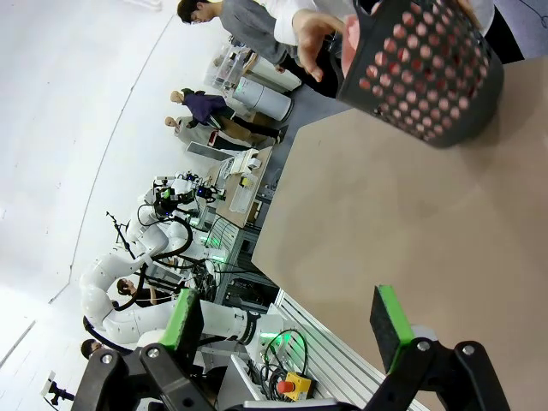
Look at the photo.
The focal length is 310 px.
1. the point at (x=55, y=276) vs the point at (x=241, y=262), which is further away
The point at (x=55, y=276)
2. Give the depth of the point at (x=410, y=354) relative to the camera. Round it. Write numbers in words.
Nine centimetres
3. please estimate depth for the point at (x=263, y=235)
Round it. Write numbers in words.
One hundred twenty-three centimetres
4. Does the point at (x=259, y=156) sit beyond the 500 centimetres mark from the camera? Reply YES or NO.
NO
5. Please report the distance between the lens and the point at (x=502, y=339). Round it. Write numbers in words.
Thirty-one centimetres
